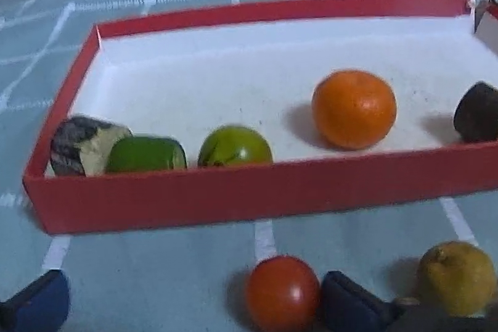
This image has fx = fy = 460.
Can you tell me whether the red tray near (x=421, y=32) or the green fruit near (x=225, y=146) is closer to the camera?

The green fruit

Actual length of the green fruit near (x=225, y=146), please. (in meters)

Around 0.028 meters

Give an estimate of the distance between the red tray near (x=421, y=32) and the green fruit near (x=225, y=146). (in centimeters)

Around 23.8 centimeters

